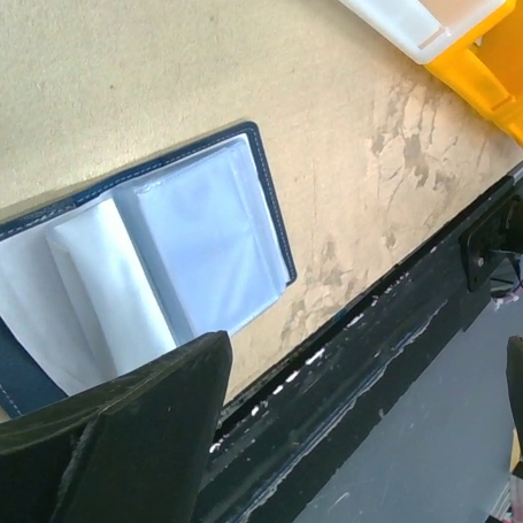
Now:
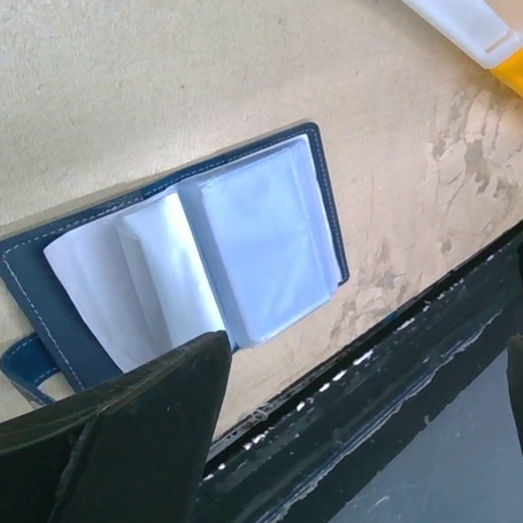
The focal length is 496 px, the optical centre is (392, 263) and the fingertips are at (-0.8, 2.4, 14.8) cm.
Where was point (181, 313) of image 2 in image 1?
[124, 326]
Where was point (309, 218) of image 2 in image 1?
[253, 219]
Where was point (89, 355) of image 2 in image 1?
[25, 377]
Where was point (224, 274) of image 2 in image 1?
[168, 281]
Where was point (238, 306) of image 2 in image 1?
[185, 314]
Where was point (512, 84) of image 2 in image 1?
[445, 79]
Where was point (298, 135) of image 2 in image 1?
[237, 134]
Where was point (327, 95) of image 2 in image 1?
[264, 94]
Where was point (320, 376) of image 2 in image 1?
[272, 379]
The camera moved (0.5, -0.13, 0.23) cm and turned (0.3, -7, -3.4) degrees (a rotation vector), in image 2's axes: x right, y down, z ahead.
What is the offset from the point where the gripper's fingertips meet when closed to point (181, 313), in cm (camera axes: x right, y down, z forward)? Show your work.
Same point in image 1: (124, 326)
Lens distortion: small, but the shift is too small to rely on once the turn is undone
Estimated depth ≈ 23.3 cm
Right of the camera = (x − centre x) × depth ÷ focal length = (181 − 392) × 23.3 ÷ 496 = -9.9 cm
Down from the camera = (y − centre y) × depth ÷ focal length = (313 − 263) × 23.3 ÷ 496 = 2.3 cm
Offset = (right, down, depth) − fingertips = (-9.9, 2.3, 23.3) − (-0.8, 2.4, 14.8) = (-9.1, -0.1, 8.5) cm
Would closing now pinch that exact spot? no
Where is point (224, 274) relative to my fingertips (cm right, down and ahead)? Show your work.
Same point in image 1: (168, 281)
Lens distortion: small, but the shift is too small to rely on once the turn is undone
Estimated depth ≈ 24.6 cm
Right of the camera = (x − centre x) × depth ÷ focal length = (224 − 392) × 24.6 ÷ 496 = -8.3 cm
Down from the camera = (y − centre y) × depth ÷ focal length = (274 − 263) × 24.6 ÷ 496 = 0.5 cm
Offset = (right, down, depth) − fingertips = (-8.3, 0.5, 24.6) − (-0.8, 2.4, 14.8) = (-7.5, -1.9, 9.8) cm
Would closing now pinch that exact spot? no
